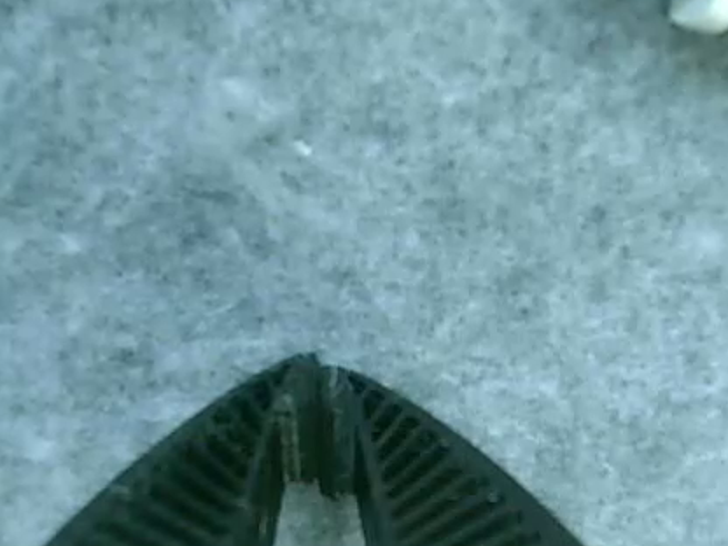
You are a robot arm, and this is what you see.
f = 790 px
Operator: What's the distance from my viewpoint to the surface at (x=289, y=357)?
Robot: 116 mm
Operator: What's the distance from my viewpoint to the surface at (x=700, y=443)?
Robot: 120 mm
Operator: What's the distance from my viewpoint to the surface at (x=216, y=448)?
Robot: 99 mm
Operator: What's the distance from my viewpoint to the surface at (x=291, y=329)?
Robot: 116 mm
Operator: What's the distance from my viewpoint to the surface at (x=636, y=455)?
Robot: 120 mm
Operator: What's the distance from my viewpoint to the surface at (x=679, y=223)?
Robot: 111 mm
